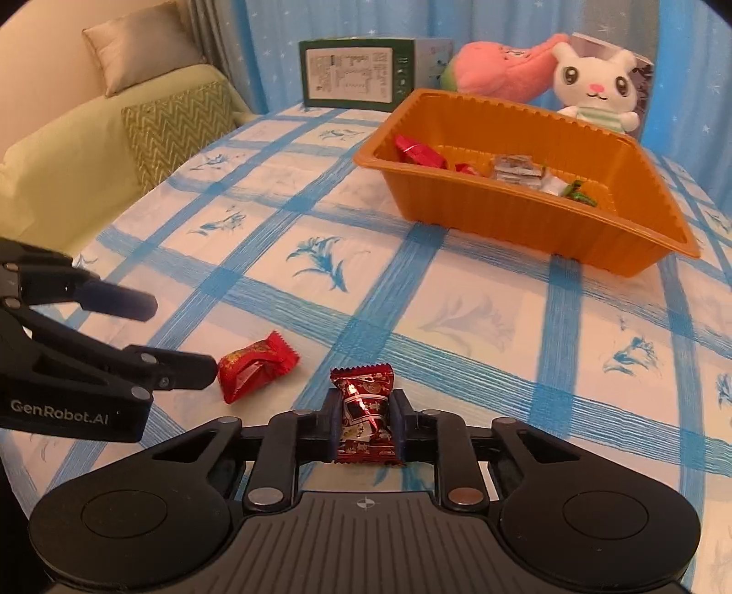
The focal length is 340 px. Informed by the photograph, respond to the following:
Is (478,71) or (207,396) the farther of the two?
(478,71)

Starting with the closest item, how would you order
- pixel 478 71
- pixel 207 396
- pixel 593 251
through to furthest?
pixel 207 396, pixel 593 251, pixel 478 71

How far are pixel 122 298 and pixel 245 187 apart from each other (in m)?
0.216

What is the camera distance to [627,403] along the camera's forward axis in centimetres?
15.7

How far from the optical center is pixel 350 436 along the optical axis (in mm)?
136

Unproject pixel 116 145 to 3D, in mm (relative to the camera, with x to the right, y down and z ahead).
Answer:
(-846, -581, 825)

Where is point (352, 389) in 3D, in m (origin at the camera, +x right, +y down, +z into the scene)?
(-0.005, 0.031, 0.144)

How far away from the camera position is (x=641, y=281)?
0.219m

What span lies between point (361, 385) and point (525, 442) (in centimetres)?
8.1

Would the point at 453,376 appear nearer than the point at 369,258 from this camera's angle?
Yes

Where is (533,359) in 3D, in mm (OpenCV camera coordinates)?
(99, 25, 184)

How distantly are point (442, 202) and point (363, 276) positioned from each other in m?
0.082

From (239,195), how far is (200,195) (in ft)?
0.178

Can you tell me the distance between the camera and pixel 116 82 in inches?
29.48

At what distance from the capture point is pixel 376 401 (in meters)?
0.139

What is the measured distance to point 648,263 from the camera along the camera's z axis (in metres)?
0.196

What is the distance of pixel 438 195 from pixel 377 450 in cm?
18.0

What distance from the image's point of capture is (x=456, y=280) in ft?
0.746

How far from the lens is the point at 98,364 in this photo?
0.089 meters

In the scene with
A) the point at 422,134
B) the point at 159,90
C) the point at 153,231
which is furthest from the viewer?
the point at 159,90

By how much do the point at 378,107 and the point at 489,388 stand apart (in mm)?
471

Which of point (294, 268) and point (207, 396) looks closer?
point (207, 396)

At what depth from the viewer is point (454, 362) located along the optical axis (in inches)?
7.35
